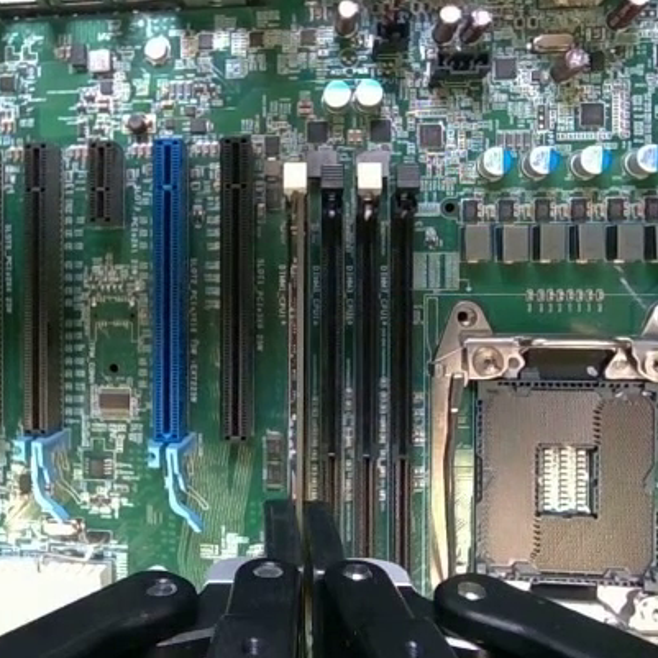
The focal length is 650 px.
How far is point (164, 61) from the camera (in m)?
0.203
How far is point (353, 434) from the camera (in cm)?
19.3
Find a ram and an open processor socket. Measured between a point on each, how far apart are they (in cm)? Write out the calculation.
Ram: pixel (294, 319), depth ≈ 19.7 cm
Open processor socket: pixel (568, 475), depth ≈ 18.7 cm
Gap across the image ≈ 9.1 cm
Depth gap = 19.7 - 18.7 = 1.0 cm
Total distance = sqrt(gap across the image^2 + depth gap^2) = sqrt(9.1^2 + 1.0^2) = 9.2 cm
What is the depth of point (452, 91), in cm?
19.2
